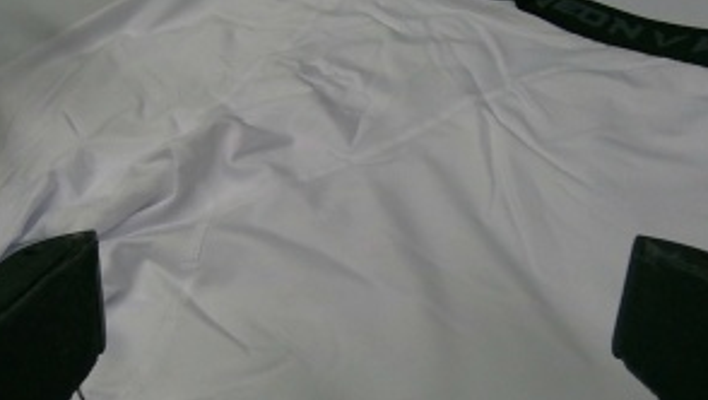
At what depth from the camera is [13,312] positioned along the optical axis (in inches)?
2.34

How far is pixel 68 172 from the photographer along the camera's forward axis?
0.26 m

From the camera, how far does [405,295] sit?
0.659 feet

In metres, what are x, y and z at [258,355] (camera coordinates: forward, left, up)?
(0.189, 0.035, -0.057)

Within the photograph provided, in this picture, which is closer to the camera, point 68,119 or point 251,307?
point 251,307

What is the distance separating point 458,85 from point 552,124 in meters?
0.05

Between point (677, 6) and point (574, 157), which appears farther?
point (677, 6)

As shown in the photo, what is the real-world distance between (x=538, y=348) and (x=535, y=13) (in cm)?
21.1

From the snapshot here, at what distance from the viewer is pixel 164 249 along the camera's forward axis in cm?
21.7

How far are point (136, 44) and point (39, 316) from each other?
0.32 meters

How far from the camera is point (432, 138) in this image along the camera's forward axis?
10.10 inches

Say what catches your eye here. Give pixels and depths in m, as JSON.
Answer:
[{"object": "shorts", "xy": [398, 196], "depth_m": 0.234}]

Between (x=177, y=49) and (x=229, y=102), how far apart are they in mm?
79

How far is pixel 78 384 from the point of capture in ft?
0.24

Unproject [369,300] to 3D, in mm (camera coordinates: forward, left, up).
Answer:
(201, -6, -38)

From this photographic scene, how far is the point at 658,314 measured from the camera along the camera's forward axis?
0.08 metres

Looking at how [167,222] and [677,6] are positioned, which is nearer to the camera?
[167,222]

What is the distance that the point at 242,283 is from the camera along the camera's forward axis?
0.21 metres
